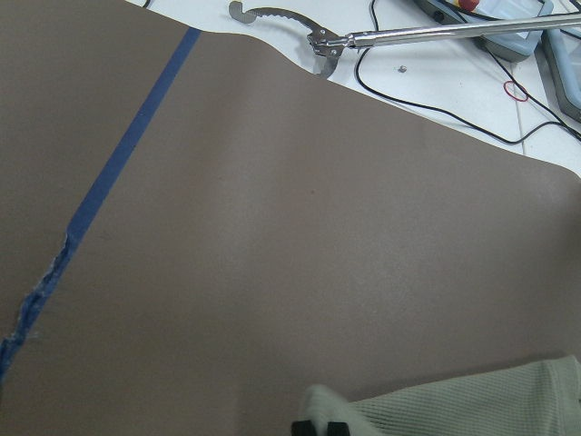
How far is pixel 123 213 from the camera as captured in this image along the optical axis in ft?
0.778

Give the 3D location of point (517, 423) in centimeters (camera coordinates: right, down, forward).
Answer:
(13.1, 11.7, 24.2)

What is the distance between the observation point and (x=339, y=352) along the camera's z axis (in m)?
0.232

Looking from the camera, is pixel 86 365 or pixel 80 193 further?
pixel 80 193

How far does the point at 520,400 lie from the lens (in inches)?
9.86

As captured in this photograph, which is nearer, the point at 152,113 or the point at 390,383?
the point at 390,383

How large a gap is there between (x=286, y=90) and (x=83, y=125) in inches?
5.78

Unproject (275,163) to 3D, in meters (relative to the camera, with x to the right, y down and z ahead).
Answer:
(-0.011, -0.039, 0.287)

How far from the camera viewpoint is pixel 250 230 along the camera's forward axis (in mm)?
255

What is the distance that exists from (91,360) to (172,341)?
1.46 inches

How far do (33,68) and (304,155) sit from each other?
0.185 m

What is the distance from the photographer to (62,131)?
9.95 inches

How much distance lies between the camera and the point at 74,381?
190mm

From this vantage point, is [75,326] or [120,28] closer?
[75,326]

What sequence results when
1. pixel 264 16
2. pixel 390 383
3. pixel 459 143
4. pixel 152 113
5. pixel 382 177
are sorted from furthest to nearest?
pixel 264 16 → pixel 459 143 → pixel 382 177 → pixel 152 113 → pixel 390 383

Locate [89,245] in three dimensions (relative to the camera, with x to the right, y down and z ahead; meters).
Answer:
(-0.106, 0.013, 0.223)

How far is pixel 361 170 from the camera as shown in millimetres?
307

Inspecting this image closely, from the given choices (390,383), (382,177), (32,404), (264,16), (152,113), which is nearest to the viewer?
(32,404)

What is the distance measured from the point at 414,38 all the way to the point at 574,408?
0.468 meters

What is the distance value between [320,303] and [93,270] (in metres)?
0.124

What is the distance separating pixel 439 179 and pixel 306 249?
134mm

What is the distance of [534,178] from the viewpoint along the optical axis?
360 mm

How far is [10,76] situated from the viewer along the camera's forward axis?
26.2cm
